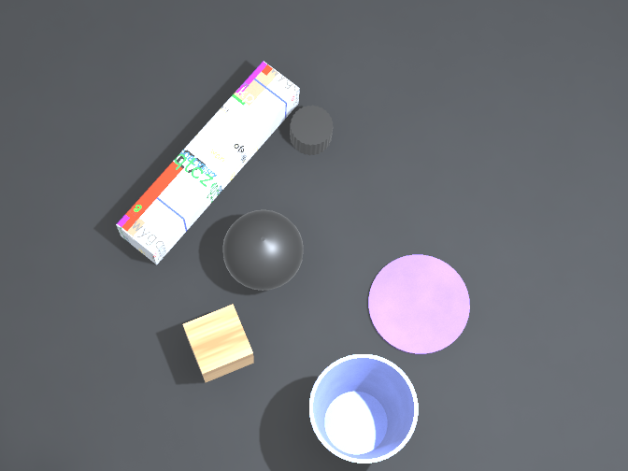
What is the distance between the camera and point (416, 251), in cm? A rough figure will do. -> 102
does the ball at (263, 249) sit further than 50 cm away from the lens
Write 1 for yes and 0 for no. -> 1
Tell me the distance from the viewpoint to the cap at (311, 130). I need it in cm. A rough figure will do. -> 102
